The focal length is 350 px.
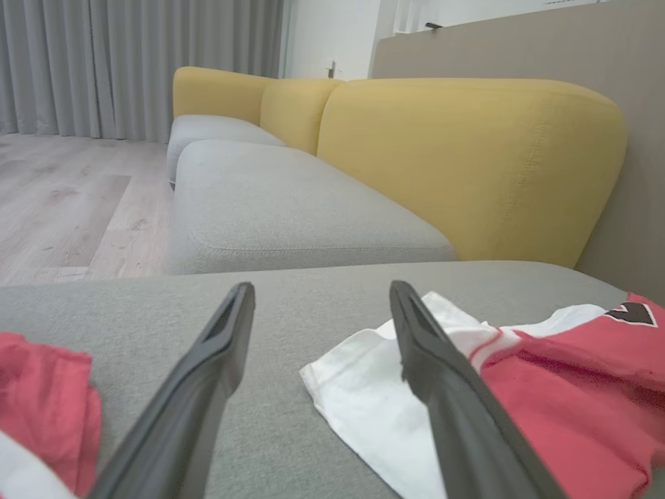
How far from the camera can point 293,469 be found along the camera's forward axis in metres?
0.18

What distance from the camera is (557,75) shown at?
92.2 cm

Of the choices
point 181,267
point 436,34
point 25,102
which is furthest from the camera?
point 25,102

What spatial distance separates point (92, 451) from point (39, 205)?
5.631 ft

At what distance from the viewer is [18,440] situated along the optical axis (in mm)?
138

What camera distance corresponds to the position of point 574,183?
27.69 inches

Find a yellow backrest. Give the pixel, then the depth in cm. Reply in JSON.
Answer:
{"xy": [468, 158], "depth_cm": 78.2}

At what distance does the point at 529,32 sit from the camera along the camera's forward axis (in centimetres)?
99.4

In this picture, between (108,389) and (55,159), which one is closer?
(108,389)

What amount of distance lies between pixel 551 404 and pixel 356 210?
21.76 inches

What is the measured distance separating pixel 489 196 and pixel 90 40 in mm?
3413

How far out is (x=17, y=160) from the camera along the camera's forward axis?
6.505 ft

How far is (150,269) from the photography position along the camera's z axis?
1.07 metres

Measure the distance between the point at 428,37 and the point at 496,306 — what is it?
53.32 inches

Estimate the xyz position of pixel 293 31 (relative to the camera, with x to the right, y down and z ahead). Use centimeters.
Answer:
(-32.7, -181.3, 290.6)

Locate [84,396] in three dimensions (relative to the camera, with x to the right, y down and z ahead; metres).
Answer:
(-0.133, 0.079, 0.174)

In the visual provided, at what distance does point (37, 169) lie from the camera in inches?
74.66

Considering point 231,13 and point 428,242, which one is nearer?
point 428,242
